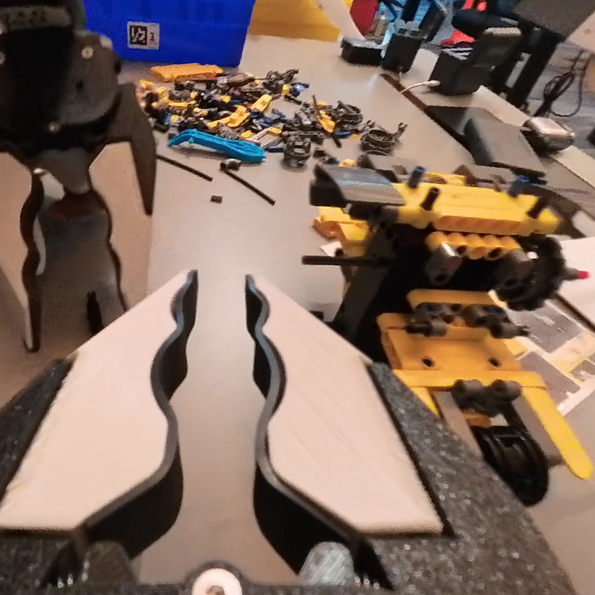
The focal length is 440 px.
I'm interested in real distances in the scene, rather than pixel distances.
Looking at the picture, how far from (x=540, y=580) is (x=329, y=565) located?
0.028 m

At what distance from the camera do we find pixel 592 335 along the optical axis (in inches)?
14.20

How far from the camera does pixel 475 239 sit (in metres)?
0.196

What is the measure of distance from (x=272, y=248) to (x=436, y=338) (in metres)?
0.174

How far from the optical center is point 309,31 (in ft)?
2.745

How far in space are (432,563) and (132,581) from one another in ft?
0.133

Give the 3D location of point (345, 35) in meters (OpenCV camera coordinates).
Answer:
(0.076, -0.467, 0.833)

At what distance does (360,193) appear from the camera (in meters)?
0.169

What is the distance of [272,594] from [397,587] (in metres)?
0.017

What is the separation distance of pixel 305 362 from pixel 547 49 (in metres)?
2.742

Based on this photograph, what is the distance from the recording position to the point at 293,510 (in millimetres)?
70

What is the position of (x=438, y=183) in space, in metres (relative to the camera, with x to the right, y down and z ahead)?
(0.060, -0.050, 0.211)

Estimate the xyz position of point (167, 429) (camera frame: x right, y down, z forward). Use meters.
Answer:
(-0.024, 0.024, 0.075)

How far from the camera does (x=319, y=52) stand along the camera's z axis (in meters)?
0.760

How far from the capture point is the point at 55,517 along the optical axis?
58 millimetres

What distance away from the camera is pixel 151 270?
0.975ft

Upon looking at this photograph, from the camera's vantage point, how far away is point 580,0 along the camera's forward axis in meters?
0.392
